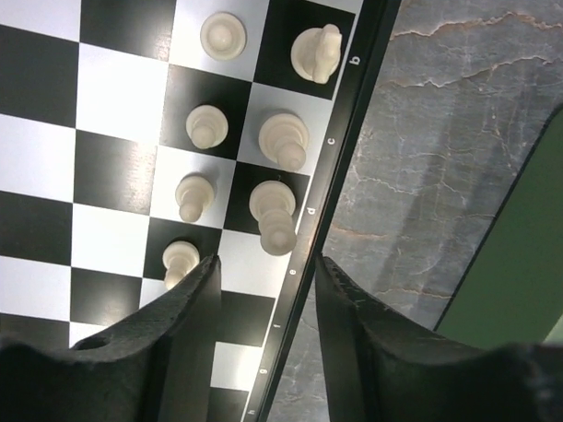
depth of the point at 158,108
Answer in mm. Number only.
152

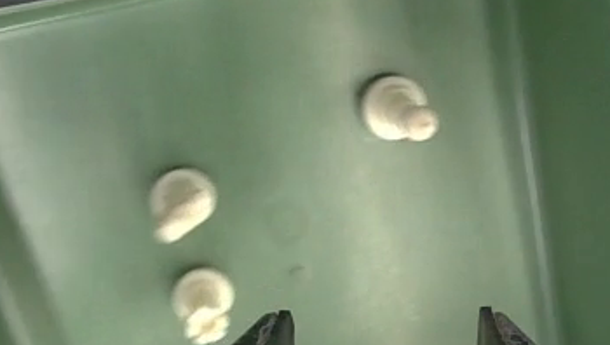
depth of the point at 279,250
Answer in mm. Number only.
246

